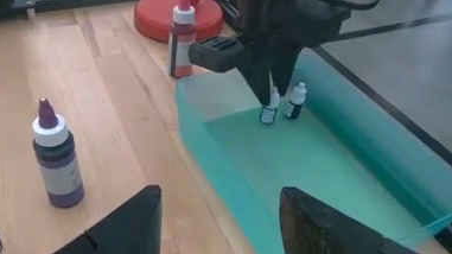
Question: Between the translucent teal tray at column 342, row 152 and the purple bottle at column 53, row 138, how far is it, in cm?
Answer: 32.1 cm

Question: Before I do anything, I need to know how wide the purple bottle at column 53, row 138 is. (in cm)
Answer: 3.1 cm

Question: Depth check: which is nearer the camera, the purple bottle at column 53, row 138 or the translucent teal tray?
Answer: the purple bottle

